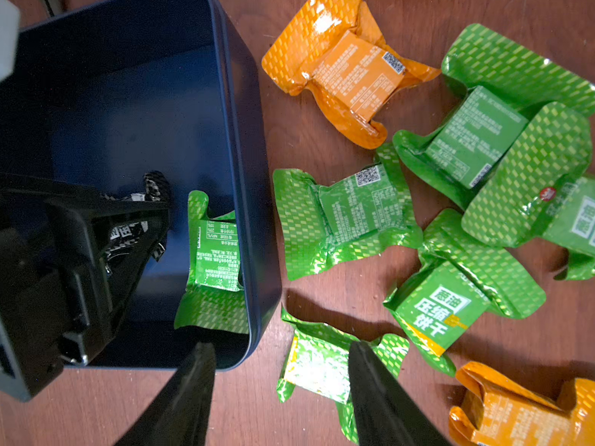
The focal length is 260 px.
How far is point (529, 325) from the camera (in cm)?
15.0
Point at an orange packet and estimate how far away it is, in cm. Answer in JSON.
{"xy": [331, 55], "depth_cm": 14.6}
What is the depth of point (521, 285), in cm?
13.9
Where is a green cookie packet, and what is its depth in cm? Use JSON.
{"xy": [212, 307], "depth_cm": 16.4}
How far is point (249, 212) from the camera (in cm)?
12.8
